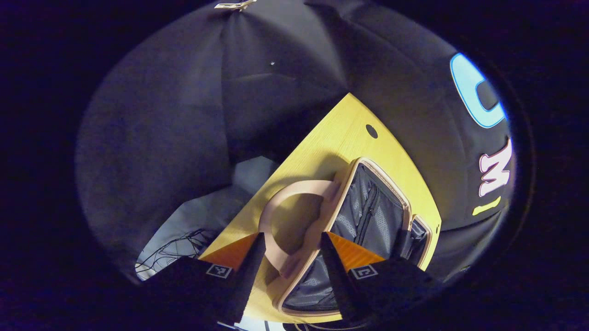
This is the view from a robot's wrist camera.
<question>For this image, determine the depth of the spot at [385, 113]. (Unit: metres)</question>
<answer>0.454</answer>
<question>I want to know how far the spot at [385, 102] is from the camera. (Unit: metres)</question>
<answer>0.416</answer>
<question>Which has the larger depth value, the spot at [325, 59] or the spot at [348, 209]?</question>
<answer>spot at [325, 59]</answer>
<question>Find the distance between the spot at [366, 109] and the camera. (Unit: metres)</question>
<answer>0.497</answer>
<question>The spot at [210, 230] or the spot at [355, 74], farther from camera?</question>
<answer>spot at [210, 230]</answer>
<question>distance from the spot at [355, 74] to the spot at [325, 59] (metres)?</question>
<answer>0.127</answer>
